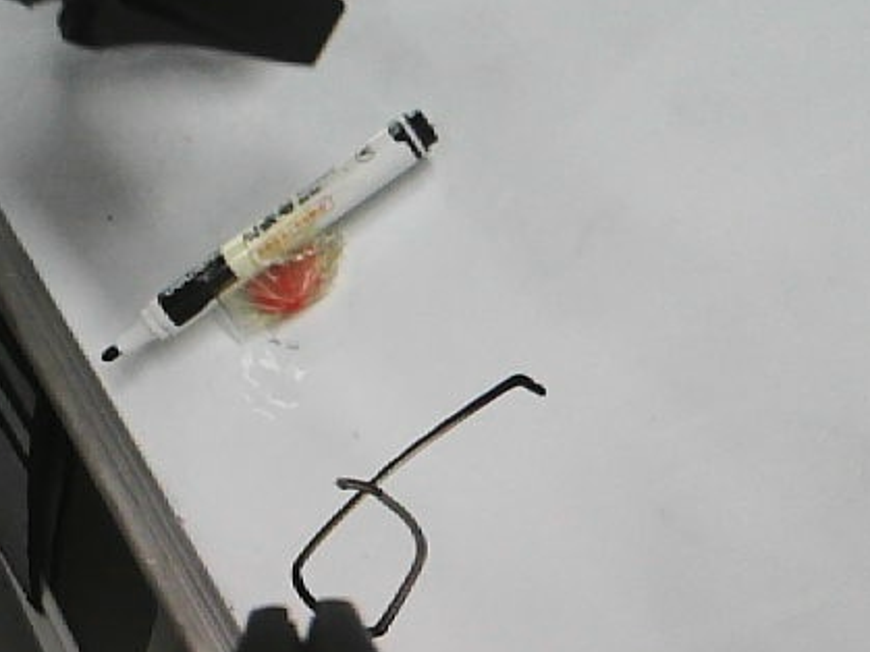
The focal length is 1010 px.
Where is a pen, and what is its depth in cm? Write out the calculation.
Pixel: (403, 144)
Opposite edges: (108, 360), (428, 123)
Size in pixels = √((428 − 108)² + (360 − 123)²) = 398 px
True size ≈ 14.5 cm
Depth = focal length × true size / size in pixels = 1010 × 14.5 / 398 = 36.8 cm
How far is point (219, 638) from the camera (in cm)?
34.2
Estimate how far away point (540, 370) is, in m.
0.33
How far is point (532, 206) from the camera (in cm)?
34.0
